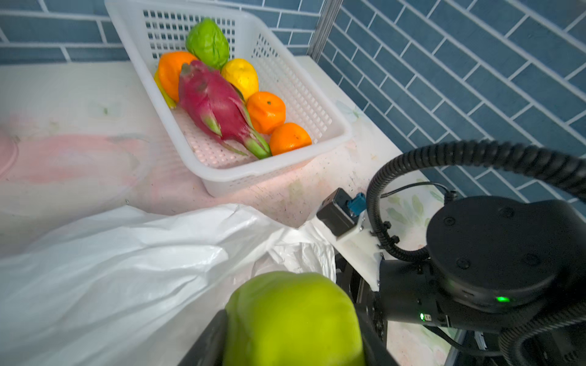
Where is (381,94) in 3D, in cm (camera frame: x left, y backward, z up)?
(-28.9, -61.5, 29.5)

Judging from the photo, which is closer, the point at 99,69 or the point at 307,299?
the point at 307,299

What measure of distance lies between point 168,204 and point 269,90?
0.29 m

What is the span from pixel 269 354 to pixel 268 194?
29.2cm

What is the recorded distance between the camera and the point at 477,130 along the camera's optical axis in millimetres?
485

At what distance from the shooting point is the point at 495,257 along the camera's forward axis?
0.12m

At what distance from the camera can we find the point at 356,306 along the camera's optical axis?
0.20 meters

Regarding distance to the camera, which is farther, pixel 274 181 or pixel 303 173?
pixel 303 173

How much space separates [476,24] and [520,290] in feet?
1.88

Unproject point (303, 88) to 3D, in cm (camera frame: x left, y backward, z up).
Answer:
(-3.3, -37.5, 19.0)

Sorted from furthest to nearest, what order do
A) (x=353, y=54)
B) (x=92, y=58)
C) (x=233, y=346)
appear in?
(x=353, y=54) > (x=92, y=58) > (x=233, y=346)

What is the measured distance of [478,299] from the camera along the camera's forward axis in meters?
0.12

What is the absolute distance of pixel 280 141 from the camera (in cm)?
34.3

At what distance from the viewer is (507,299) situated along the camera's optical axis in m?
0.12

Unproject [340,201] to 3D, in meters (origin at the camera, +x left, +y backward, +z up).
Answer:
(-0.053, -0.195, -0.001)

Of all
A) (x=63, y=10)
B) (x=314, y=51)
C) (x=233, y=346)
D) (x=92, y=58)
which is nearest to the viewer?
(x=233, y=346)

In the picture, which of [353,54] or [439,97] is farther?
[353,54]

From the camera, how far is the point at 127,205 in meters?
0.27

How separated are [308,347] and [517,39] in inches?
25.38

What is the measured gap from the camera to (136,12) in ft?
1.05

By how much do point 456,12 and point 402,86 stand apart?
0.15 metres

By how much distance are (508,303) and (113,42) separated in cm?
62.4

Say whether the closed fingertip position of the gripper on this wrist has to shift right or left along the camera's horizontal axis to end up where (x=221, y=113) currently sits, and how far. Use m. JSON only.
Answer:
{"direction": "left", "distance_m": 0.094}

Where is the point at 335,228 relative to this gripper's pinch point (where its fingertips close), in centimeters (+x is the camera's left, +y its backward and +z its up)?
(-5.0, -10.7, 2.4)

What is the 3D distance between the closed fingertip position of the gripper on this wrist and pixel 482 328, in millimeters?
150

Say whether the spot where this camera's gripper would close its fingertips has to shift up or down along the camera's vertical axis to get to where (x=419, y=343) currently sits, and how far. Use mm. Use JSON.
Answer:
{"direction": "down", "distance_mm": 152}

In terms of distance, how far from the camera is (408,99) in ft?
1.86
